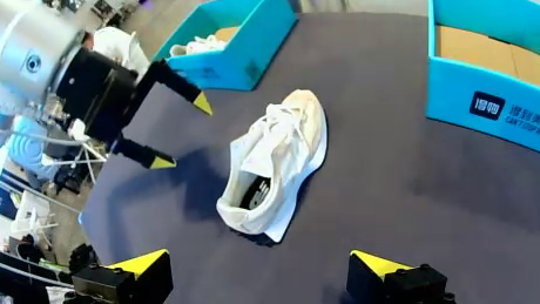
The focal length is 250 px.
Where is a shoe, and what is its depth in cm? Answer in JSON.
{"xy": [274, 164], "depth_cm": 35.1}
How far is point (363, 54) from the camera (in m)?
0.488
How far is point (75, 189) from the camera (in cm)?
283.4
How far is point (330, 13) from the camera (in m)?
0.607
